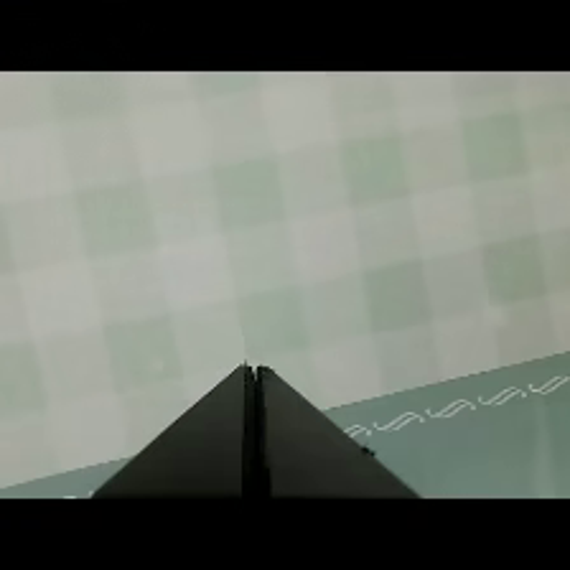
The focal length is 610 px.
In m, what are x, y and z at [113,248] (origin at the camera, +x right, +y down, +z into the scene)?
(-0.088, -0.027, 0.352)

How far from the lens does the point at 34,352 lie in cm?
34.9

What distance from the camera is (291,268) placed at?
0.37m

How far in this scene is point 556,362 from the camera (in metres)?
0.40

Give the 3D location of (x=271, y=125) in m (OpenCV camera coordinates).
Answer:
(0.003, -0.100, 0.361)

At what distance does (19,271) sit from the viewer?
13.57 inches

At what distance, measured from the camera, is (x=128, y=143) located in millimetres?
350

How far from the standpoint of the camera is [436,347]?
15.14 inches

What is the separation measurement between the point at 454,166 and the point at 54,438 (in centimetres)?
29.0

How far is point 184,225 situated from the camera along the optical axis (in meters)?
0.36

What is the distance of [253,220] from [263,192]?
0.058 ft

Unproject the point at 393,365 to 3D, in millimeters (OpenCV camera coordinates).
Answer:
(80, 44, 381)

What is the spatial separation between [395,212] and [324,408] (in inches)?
5.05

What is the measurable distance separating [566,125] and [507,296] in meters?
0.11

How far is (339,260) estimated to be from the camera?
1.219ft

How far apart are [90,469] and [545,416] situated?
0.948ft

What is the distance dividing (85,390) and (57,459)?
0.04m

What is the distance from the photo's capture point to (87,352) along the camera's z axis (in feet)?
1.16
